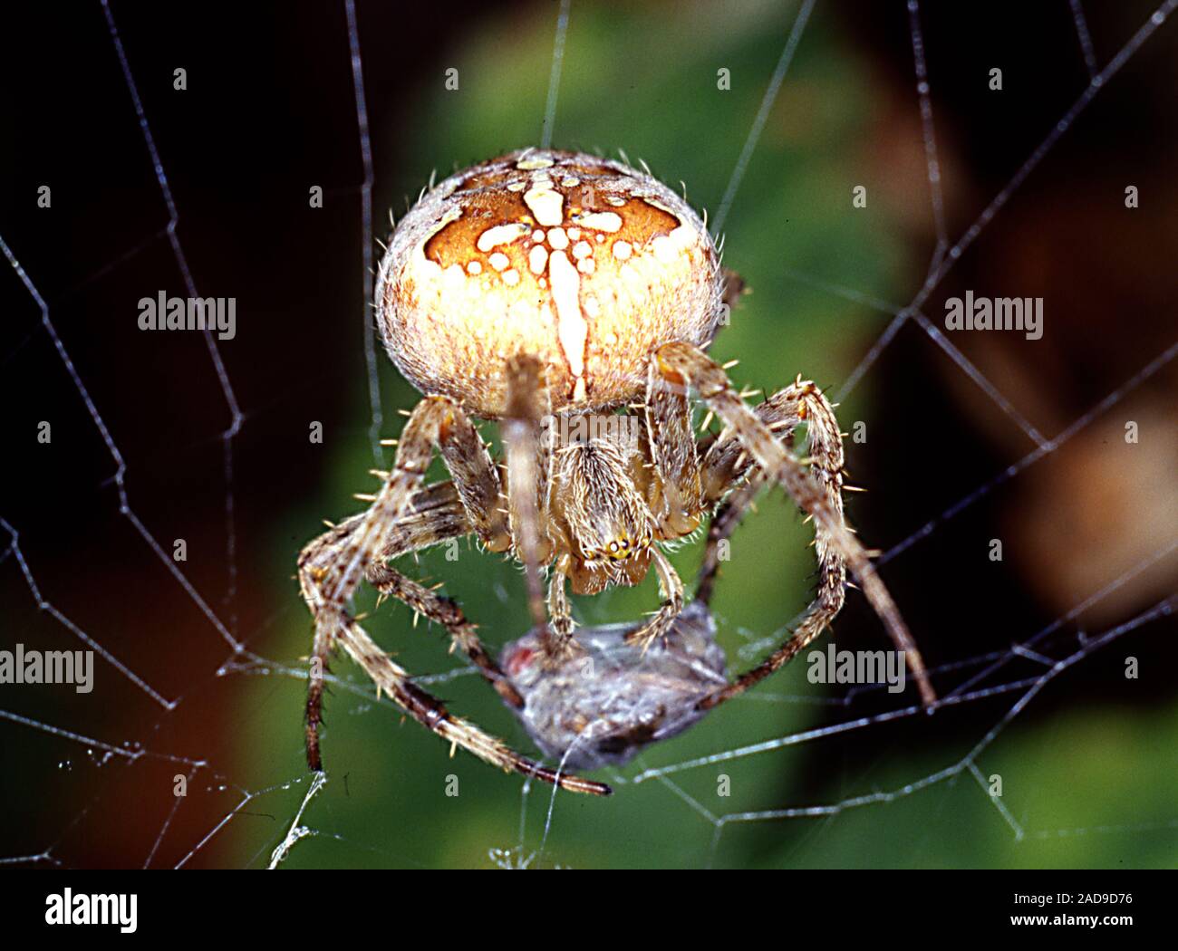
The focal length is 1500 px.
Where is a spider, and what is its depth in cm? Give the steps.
Location: (576, 427)
Endpoints: (543, 779), (590, 158)
Size in pixels = √((590 − 543)² + (779 − 158)²) = 623 px
Real size ≈ 1.9 cm
Distance from the camera = focal length × real size ÷ size in pixels = 1500 × 1.9 ÷ 623 = 4.6 cm
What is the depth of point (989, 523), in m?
0.061
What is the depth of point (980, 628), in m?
0.059
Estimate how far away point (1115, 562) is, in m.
0.060
